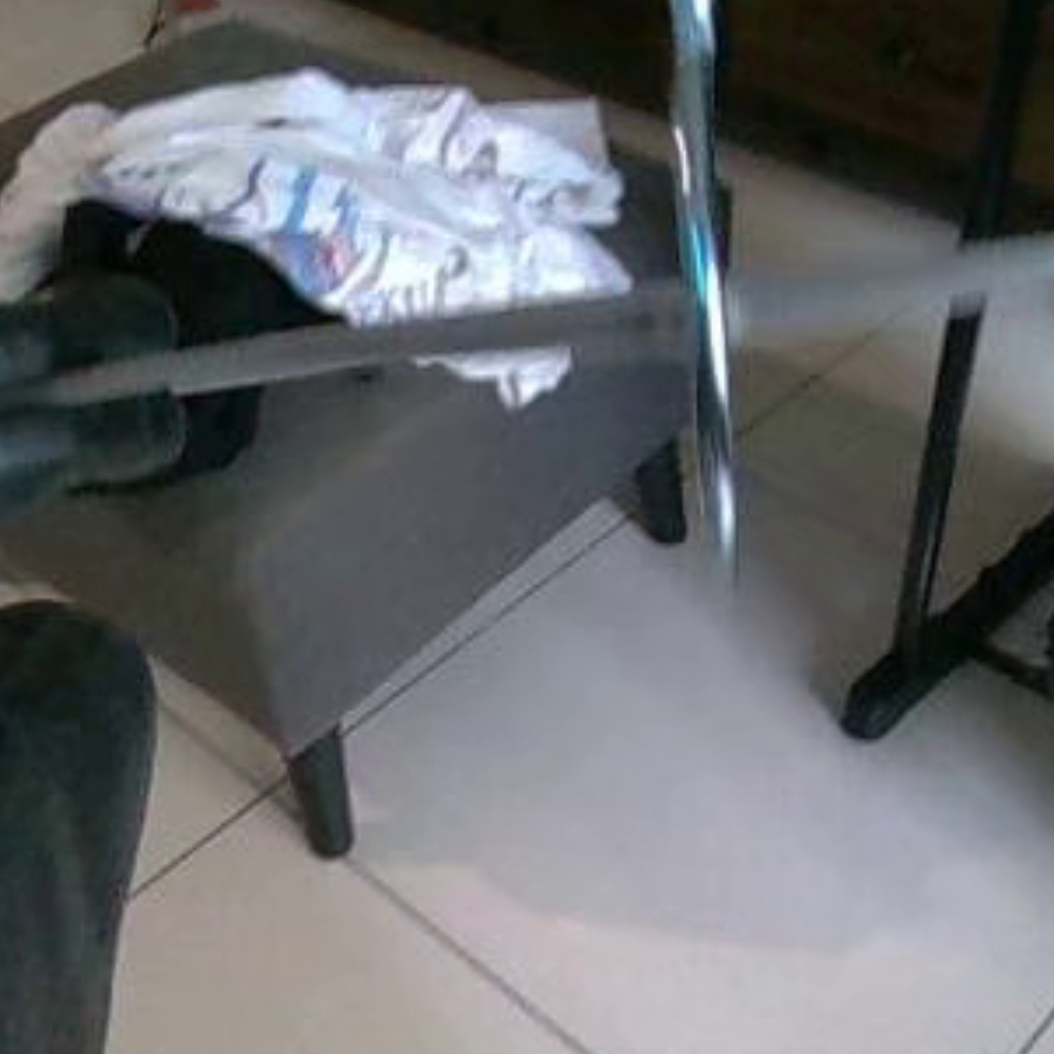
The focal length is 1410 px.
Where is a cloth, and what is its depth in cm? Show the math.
Location: (400, 197)
Edges: (15, 176), (616, 216)
Size in the image = √((616 - 15)² + (216 - 176)²) = 602 px
Real size ≈ 38.7 cm
Depth = focal length · real size / size in the image = 1410 · 38.7 / 602 = 90.6 cm
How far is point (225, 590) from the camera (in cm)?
83.1
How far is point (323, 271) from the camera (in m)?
0.835
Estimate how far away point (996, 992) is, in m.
0.997
